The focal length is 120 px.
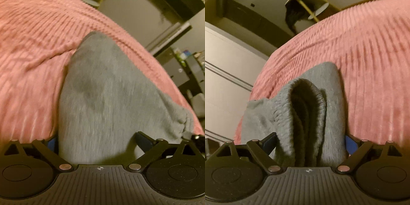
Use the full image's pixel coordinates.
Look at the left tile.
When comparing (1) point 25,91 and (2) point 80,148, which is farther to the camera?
(1) point 25,91

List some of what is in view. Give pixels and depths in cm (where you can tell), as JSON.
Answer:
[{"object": "folded grey pants", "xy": [99, 101]}, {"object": "pink ribbed bedspread", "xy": [13, 70], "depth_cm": 13.1}]

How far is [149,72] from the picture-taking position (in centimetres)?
37.7

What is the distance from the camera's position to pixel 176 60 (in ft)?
3.96

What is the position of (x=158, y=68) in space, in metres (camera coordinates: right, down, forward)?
(0.243, -0.146, 0.457)

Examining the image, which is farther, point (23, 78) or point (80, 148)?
point (23, 78)

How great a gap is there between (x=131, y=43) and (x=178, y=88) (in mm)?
1472

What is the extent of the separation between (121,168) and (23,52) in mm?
207

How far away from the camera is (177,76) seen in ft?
4.40

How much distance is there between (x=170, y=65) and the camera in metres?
1.28

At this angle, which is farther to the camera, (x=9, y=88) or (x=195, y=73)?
(x=195, y=73)

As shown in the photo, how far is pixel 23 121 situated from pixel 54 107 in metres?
0.05

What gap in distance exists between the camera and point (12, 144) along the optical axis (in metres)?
0.07

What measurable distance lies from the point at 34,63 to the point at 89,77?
3.88 inches

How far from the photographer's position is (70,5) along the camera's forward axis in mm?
304

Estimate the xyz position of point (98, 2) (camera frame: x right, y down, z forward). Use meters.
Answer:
(-0.054, -1.460, 1.275)

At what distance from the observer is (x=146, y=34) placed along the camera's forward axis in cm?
151.5

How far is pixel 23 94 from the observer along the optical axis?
0.13 m
